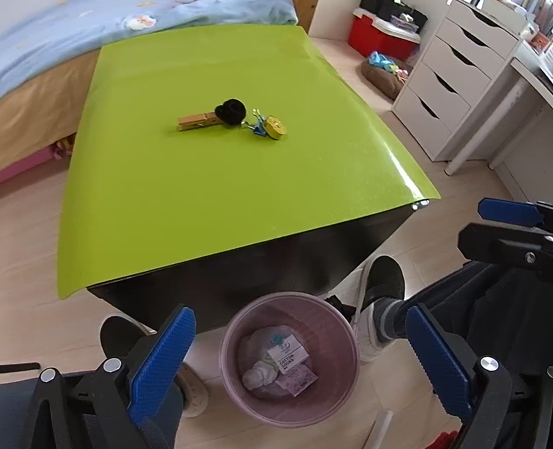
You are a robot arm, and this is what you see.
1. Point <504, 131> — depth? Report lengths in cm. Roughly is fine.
89 cm from the camera.
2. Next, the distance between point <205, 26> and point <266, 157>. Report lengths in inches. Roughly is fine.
roughly 19 in
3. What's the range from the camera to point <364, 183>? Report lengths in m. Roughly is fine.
Close to 0.30 m.
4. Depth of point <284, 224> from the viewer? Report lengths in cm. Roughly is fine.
Its depth is about 25 cm.
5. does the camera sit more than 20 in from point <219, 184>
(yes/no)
no
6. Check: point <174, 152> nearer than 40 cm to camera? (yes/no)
yes
